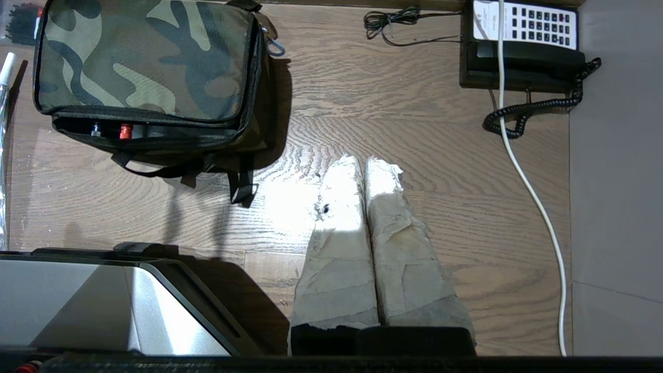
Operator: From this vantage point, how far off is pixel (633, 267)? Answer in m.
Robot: Looks like 0.496 m.
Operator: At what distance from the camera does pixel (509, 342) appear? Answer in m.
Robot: It's roughly 0.614 m from the lens.
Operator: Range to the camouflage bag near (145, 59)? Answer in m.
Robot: That's 0.487 m.
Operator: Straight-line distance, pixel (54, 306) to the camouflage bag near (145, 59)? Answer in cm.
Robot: Straight line: 34.4 cm.
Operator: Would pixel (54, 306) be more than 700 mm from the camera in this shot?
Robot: no
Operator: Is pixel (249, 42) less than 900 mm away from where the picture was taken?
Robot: yes
